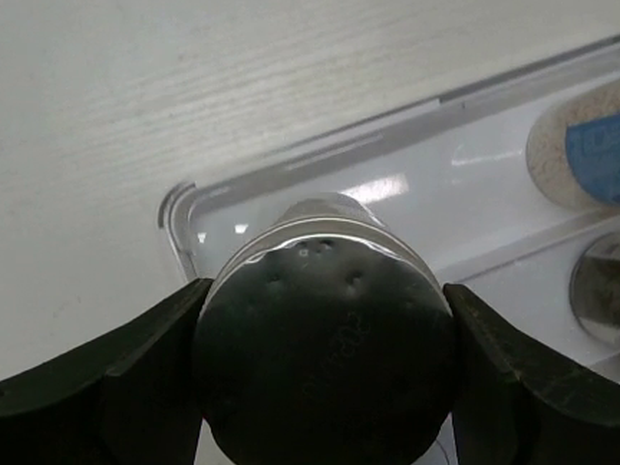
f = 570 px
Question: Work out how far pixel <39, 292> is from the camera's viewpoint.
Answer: 29.2cm

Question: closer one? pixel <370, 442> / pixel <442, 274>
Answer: pixel <370, 442>

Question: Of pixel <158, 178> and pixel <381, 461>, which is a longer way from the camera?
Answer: pixel <158, 178>

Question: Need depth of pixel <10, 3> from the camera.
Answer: 28.9cm

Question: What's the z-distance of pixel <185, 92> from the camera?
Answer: 29.3cm

